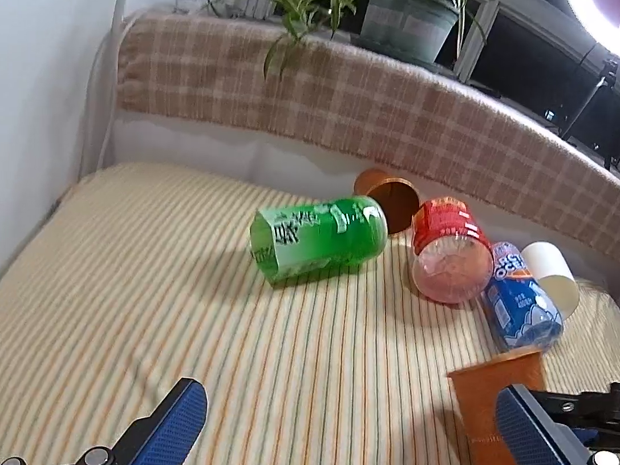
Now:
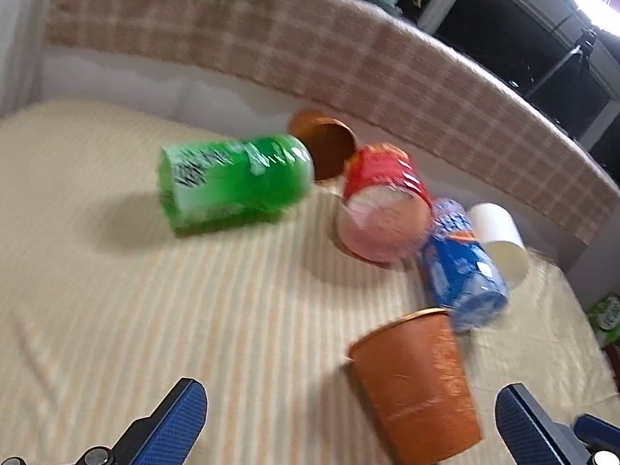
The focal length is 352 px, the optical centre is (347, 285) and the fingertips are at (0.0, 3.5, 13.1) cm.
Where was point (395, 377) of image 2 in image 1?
[483, 408]
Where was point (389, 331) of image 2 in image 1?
[484, 370]
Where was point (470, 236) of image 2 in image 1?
[526, 274]
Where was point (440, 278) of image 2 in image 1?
[503, 313]
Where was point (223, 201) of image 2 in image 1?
[315, 256]
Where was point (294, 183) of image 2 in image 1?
[372, 238]
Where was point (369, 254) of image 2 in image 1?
[440, 297]
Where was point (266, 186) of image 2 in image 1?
[349, 242]
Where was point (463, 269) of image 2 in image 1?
[523, 304]
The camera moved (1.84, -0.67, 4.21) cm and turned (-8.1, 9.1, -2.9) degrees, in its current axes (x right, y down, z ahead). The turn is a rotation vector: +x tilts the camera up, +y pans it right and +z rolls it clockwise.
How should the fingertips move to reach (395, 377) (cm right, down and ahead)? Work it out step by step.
In image 1: (483, 408)
Lens distortion: too large to triangulate
Depth ≈ 19.1 cm
Right of the camera ≈ 2.7 cm
Down from the camera ≈ 5.2 cm
Offset = (right, down, depth) - fingertips = (2.7, 5.2, 19.1) - (0.0, 3.5, 13.1) = (2.7, 1.7, 6.0) cm
Is that point where the fingertips would close? no
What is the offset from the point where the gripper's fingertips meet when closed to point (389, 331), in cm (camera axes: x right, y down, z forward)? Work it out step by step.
In image 1: (484, 370)
Lens distortion: too large to triangulate
Depth ≈ 19.5 cm
Right of the camera = (x - centre x) · depth / focal length = (389 - 347) · 19.5 / 352 = 2.3 cm
Down from the camera = (y - centre y) · depth / focal length = (331 - 285) · 19.5 / 352 = 2.5 cm
Offset = (right, down, depth) - fingertips = (2.3, 2.5, 19.5) - (0.0, 3.5, 13.1) = (2.3, -1.0, 6.4) cm
Is that point where the fingertips would close? no
